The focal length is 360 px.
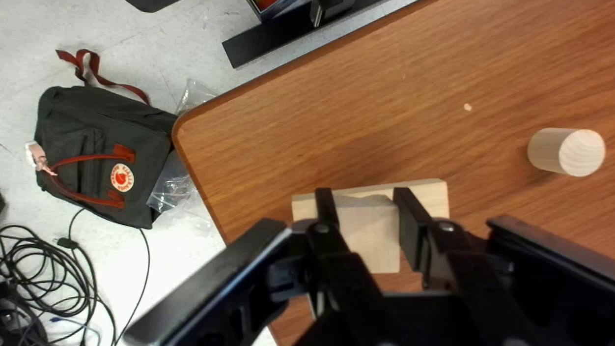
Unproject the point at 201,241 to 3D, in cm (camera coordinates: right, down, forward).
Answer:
(-29.4, 18.8, 99.7)

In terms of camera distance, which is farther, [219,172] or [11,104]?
[11,104]

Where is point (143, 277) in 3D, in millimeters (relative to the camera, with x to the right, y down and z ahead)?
(-461, 293, 1011)

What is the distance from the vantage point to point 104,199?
82.6cm

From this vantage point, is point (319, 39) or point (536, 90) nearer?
point (536, 90)

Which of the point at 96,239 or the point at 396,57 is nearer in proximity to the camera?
the point at 396,57

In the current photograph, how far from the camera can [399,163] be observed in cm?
25.8

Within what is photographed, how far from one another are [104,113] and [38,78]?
0.285 meters

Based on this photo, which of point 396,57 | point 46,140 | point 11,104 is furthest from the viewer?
point 11,104

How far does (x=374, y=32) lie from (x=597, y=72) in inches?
6.32

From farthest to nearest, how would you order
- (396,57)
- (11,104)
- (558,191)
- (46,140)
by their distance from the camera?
(11,104) > (46,140) > (558,191) > (396,57)

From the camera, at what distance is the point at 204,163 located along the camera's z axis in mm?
249

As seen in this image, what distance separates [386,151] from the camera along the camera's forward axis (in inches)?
10.05

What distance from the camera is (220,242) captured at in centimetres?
99.8

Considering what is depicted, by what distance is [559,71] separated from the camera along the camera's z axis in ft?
0.823

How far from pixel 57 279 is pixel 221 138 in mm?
1027

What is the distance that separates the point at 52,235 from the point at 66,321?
0.252 meters

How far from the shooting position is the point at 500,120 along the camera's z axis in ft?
0.837

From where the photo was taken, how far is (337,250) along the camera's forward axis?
0.369ft

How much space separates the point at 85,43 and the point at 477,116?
0.980 metres

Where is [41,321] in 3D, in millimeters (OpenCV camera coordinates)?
(-742, 416, 1006)

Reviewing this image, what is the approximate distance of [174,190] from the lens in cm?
81.6

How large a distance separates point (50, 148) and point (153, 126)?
0.726 feet
